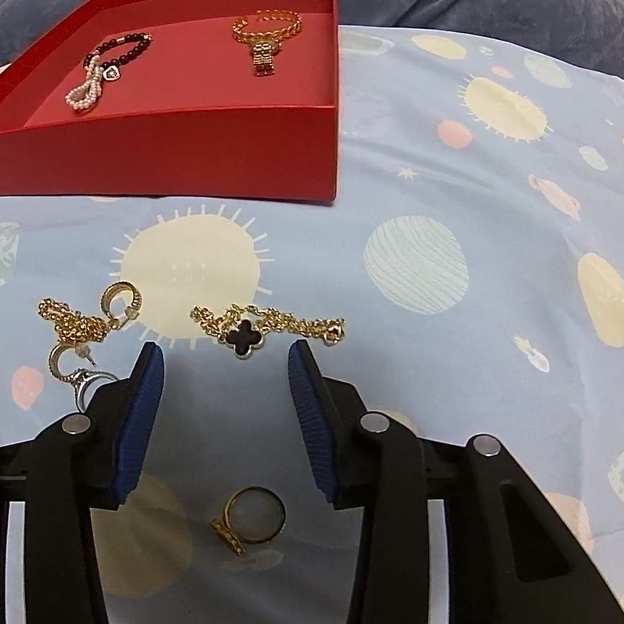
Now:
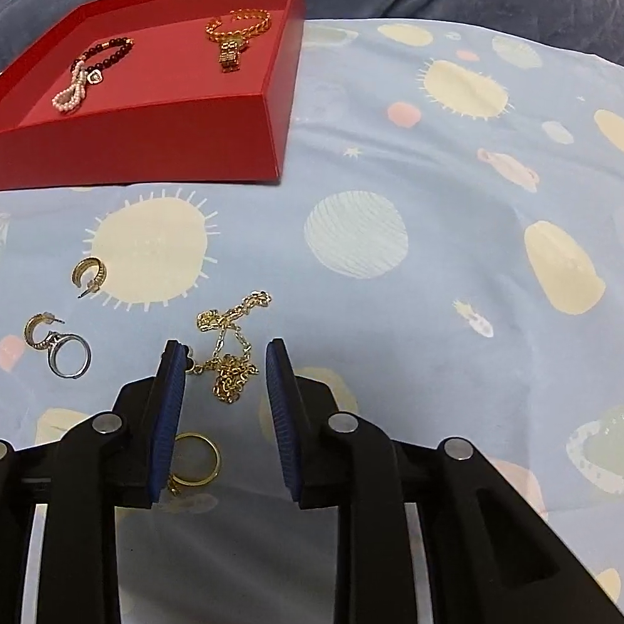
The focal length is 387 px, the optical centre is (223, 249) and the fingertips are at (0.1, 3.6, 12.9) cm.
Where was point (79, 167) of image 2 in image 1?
[99, 174]
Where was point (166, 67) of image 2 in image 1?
[192, 68]
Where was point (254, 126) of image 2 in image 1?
[306, 139]
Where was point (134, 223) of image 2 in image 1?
[170, 243]
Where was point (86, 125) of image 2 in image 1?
[105, 128]
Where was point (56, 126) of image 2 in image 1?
[70, 128]
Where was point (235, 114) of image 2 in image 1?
[283, 125]
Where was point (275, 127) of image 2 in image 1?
[332, 142]
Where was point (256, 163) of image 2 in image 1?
[309, 181]
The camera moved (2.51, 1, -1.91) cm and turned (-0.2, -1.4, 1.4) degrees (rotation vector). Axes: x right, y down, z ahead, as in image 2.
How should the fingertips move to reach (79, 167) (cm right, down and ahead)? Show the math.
Same point in image 1: (99, 174)
Lens distortion: too large to triangulate
Depth by eye ≈ 20.2 cm
Right of the camera ≈ -8.1 cm
Down from the camera ≈ -4.6 cm
Offset = (right, down, depth) - fingertips = (-8.1, -4.6, 20.2) - (0.1, 3.6, 12.9) = (-8.2, -8.2, 7.3) cm
Between the fingers? no
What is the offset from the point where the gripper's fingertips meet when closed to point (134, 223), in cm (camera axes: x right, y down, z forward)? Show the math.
Same point in image 1: (170, 243)
Lens distortion: small
With the camera's turn undone = (170, 243) rotated by (0.2, 1.4, -1.4) degrees = (179, 243)
Disparity in x = 179 - 134 = 45 px
Pixels from centre = 179 - 223 = -44 px
Depth = (focal length × move right - pixels from centre × move ahead) / disparity = (387 × 2.51 - (-44) × (-1.91)) / 45 = (971.37 - 84.04) / 45 = 887.33 / 45 = 19.7 cm
Right of the camera = (x - centre x) × depth / focal length = (134 - 223) × 19.7 / 387 = -4.5 cm
Down from the camera = (y - centre y) × depth / focal length = (223 - 249) × 19.7 / 387 = -1.3 cm
Offset = (right, down, depth) - fingertips = (-4.5, -1.3, 19.7) - (0.1, 3.6, 12.9) = (-4.6, -4.9, 6.8) cm
Between the fingers? no
